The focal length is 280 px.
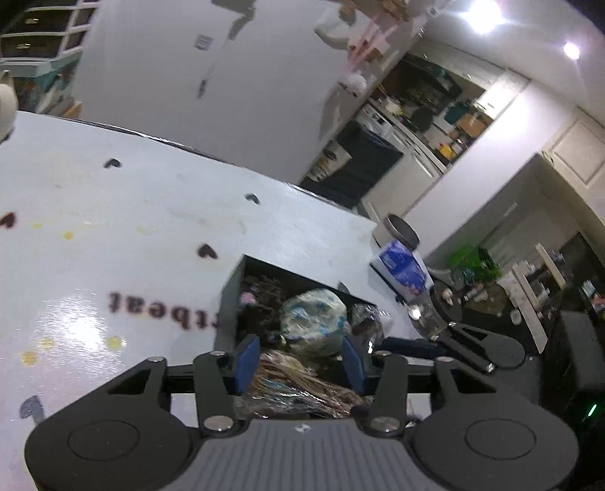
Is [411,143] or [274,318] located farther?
[411,143]

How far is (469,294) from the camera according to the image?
167.3 cm

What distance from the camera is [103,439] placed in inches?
1.77

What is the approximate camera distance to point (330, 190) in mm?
1413

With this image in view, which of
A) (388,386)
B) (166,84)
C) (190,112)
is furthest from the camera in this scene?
(190,112)

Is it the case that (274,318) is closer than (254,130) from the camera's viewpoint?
Yes

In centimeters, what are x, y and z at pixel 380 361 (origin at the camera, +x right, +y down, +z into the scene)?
(2.9, 3.2, 9.8)

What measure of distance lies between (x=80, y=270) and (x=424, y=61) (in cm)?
327.8

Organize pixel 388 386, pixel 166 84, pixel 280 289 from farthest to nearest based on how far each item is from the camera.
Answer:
pixel 166 84, pixel 280 289, pixel 388 386

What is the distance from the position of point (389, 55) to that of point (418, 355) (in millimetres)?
1140

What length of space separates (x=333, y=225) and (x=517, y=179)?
157.4 cm

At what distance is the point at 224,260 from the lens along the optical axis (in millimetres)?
373

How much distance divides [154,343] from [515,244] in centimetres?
227.7

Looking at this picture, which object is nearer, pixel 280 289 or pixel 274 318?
pixel 274 318

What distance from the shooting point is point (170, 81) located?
0.782 m

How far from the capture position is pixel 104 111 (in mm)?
778

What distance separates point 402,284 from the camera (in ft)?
1.811

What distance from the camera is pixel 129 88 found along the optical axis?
2.441ft

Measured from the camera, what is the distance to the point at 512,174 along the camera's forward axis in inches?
51.23

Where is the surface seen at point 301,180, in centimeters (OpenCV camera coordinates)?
(-0.1, -46.0, 131.1)

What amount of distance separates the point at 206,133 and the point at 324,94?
0.502 metres

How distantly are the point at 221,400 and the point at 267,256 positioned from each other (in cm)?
36.1

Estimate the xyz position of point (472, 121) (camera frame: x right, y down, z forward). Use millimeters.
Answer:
(1359, -1231, 1682)
